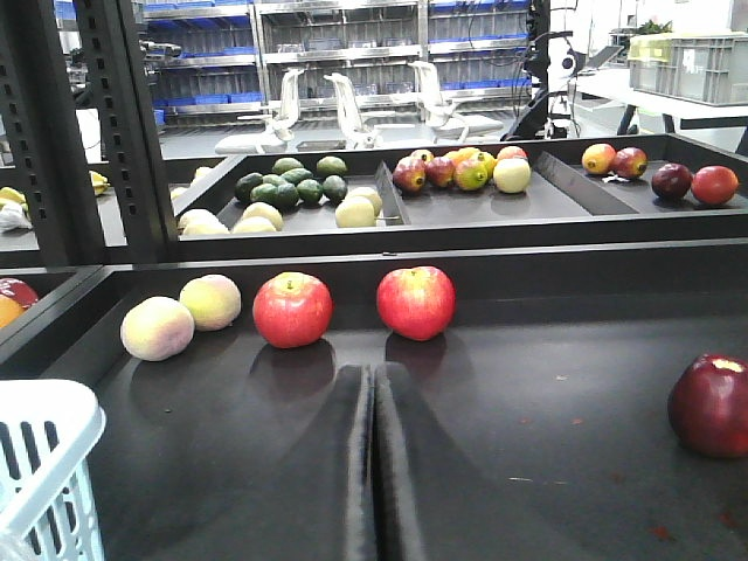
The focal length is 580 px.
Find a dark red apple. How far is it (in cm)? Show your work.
Position in the image: (416, 297)
Opposite edges: (377, 308), (455, 300)
Size in pixels = sqrt((455 - 377)^2 + (308 - 300)^2) = 78 px
Real size: about 9.7 cm
Depth = focal length * real size / size in pixels = 580 * 9.7 / 78 = 72.1 cm
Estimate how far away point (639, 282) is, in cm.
80.8
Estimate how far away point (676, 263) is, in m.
0.795
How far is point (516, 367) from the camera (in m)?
0.657
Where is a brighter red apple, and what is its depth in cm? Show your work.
Position in the image: (707, 403)
Opposite edges: (707, 354), (707, 455)
Size in pixels = 455 - 354 = 101 px
Real size: about 8.3 cm
Depth = focal length * real size / size in pixels = 580 * 8.3 / 101 = 47.7 cm
